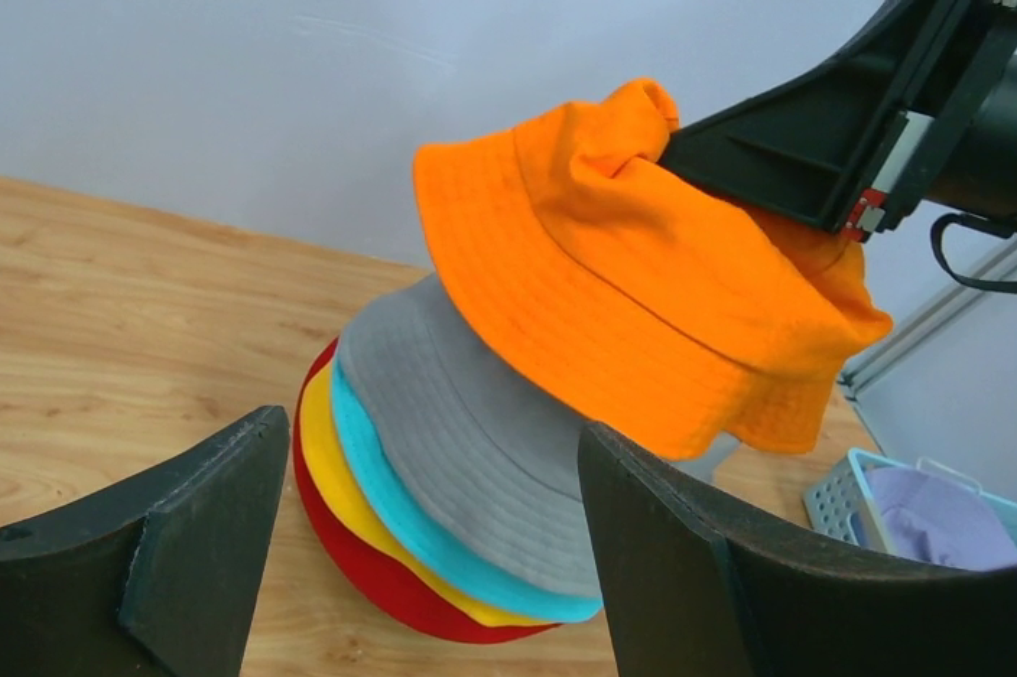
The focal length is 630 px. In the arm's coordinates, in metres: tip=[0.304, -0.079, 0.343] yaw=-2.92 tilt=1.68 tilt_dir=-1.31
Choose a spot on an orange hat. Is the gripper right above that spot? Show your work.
Orange hat: pixel (678, 309)
Where the gripper would land: below the picture
Offset right in the picture ≈ 0.101 m
Offset up in the picture ≈ 0.093 m
Picture right, in the arm's axes = (cos(yaw), sin(yaw)) = (cos(-2.92), sin(-2.92)) = (-0.976, -0.220)
Picture up, in the arm's axes = (-sin(yaw), cos(yaw)) = (0.220, -0.976)
Move = offset right × picture right + offset up × picture up = 0.101 × (-0.976, -0.220) + 0.093 × (0.220, -0.976) = (-0.078, -0.113) m
New position = tip + move = (0.304, -0.079) + (-0.078, -0.113) = (0.226, -0.192) m
Length of the move = √((-0.078)² + (-0.113)²) = 0.137 m
Lined up (within 0.02 m)? 0.137 ≥ 0.02, so no
